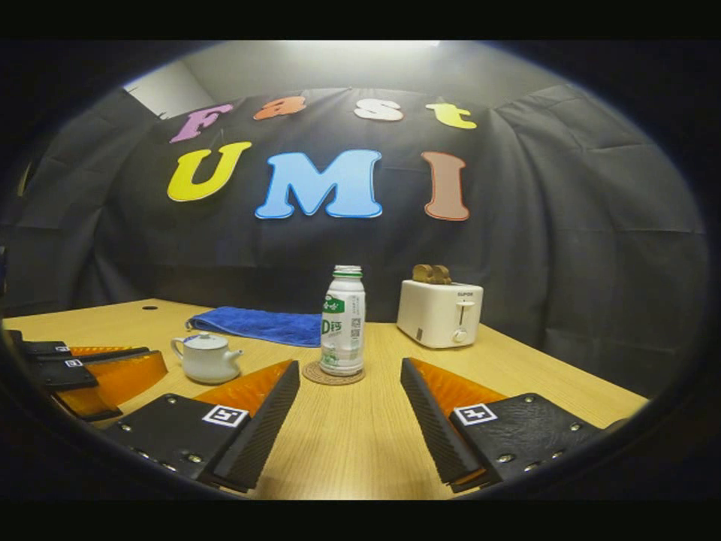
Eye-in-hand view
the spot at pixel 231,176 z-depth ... 70.9 cm
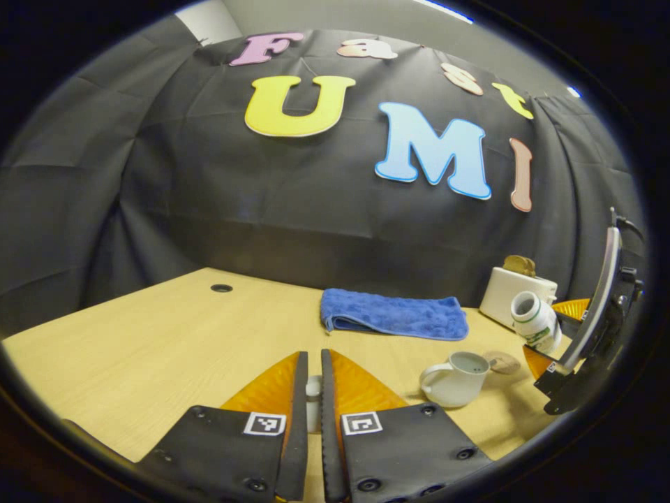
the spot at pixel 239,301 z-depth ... 46.4 cm
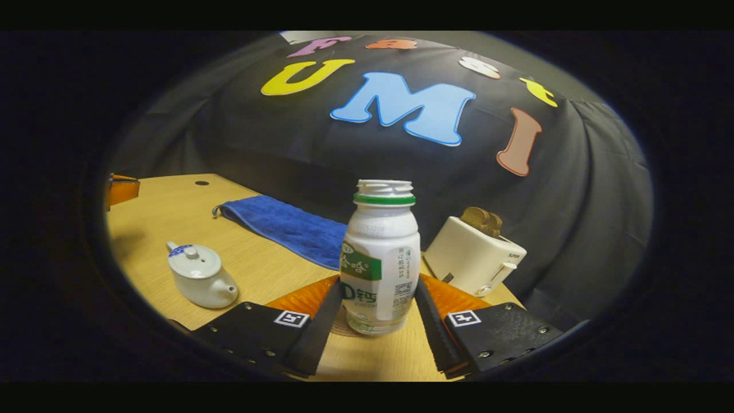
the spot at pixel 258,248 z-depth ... 29.8 cm
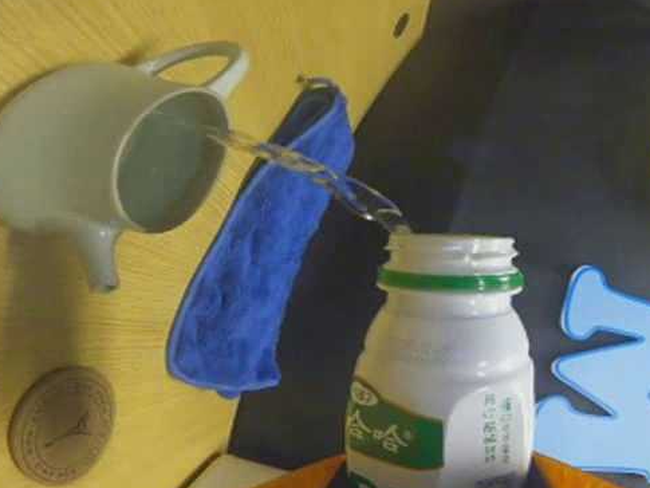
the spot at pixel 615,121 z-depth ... 59.8 cm
